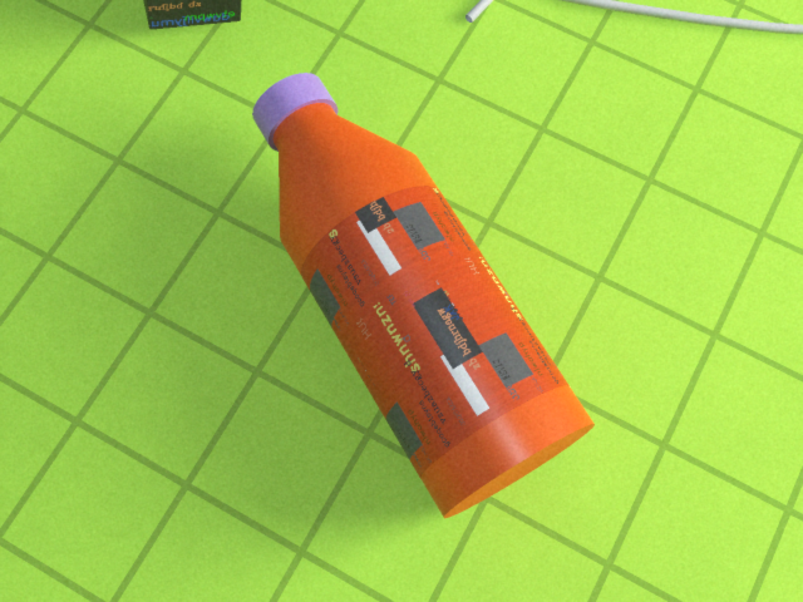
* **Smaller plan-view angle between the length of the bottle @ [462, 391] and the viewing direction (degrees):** 30
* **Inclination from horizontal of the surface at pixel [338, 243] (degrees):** 33
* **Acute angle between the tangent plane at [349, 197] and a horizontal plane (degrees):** 10
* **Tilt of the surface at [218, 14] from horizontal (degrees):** 90
